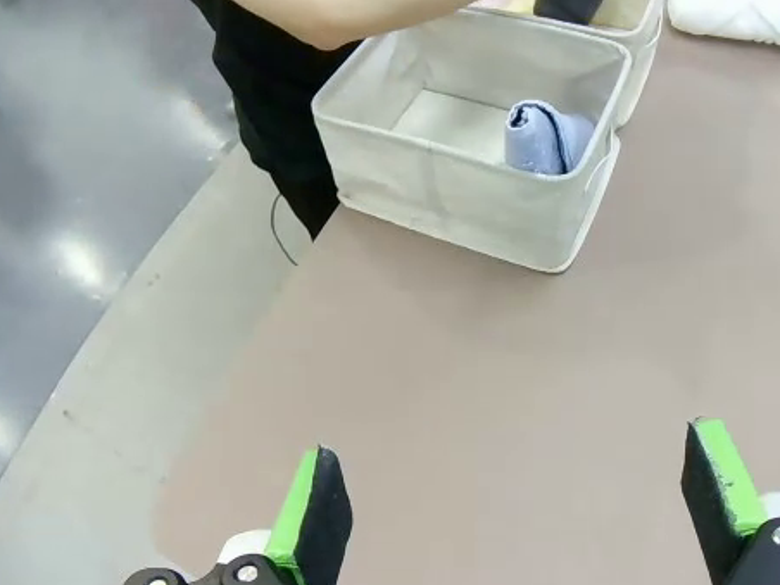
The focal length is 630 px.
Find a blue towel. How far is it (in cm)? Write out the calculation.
Position in the image: (544, 140)
Opposite edges: (534, 172), (555, 110)
Size in pixels = √((555 - 534)² + (172 - 110)²) = 65 px
Actual size ≈ 5.7 cm
Depth = focal length × actual size / size in pixels = 630 × 5.7 / 65 = 55.2 cm
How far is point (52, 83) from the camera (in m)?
2.456
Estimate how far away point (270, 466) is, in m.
0.546
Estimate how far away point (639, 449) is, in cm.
52.9
